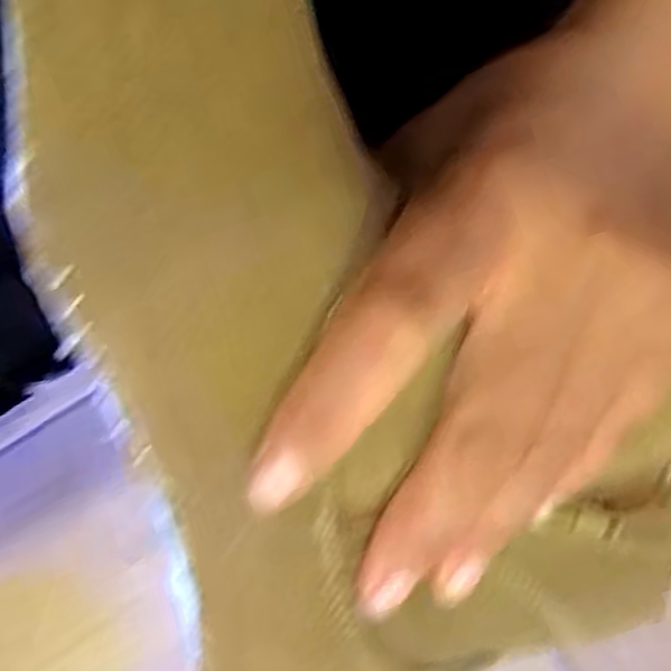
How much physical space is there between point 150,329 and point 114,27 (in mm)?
55

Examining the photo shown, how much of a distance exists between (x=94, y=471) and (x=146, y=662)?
6.3 cm

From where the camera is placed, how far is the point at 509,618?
0.232 m

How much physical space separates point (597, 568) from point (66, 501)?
174 millimetres

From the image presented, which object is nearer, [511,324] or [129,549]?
[511,324]

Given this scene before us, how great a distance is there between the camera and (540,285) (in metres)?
0.169

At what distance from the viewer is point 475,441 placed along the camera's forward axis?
17.5 cm

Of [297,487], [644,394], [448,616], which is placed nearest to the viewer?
[297,487]

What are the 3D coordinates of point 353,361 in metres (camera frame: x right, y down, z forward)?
(0.003, 0.004, 0.150)

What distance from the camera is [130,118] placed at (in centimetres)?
12.3

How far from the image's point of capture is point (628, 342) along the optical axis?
178mm

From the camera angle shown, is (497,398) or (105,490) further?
(105,490)

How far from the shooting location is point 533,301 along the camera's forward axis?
0.170 metres

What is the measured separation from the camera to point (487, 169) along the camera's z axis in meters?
0.164

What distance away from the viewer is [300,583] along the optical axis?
0.188 meters

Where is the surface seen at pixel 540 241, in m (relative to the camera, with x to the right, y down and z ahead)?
(0.043, -0.020, 0.166)

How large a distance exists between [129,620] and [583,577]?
147 mm

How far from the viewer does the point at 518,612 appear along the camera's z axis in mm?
232

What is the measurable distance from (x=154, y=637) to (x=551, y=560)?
13.4 cm

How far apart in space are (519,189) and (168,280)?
0.074m

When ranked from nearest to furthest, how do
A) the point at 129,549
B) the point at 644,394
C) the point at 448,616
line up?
the point at 644,394, the point at 448,616, the point at 129,549

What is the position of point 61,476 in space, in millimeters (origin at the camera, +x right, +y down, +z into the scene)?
(-95, 47, 289)

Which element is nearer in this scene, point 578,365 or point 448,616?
point 578,365
